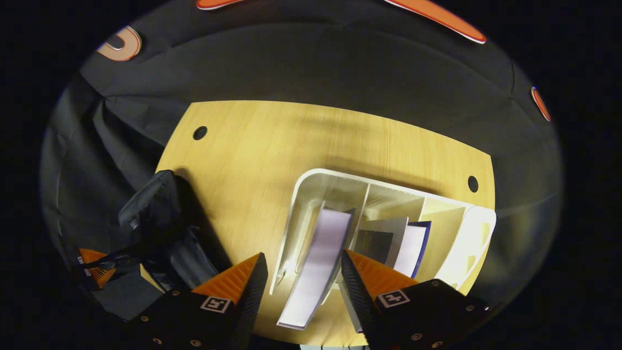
depth excess of the surface at (164, 137) over the wooden table at (251, 145) = 20 cm
measured depth of the surface at (193, 191) = 39 cm
depth reading for the schoolbag at (155, 217) = 30 cm
depth reading for the surface at (247, 150) = 42 cm
the surface at (183, 178) camera depth = 40 cm
the surface at (299, 71) range from camera = 30 cm
